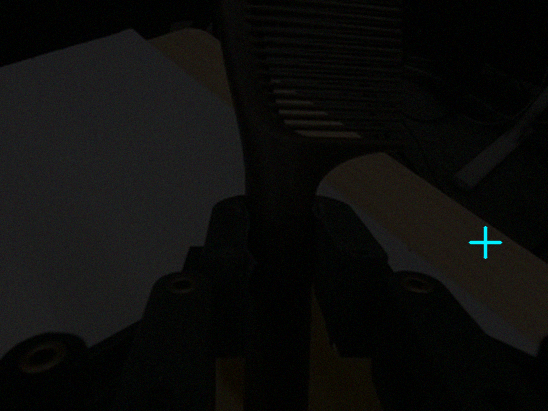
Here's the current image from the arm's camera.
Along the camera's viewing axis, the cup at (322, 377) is 22 cm out.
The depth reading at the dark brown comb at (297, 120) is 8 cm.
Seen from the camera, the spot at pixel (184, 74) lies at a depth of 39 cm.
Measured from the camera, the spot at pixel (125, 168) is 30 cm away.
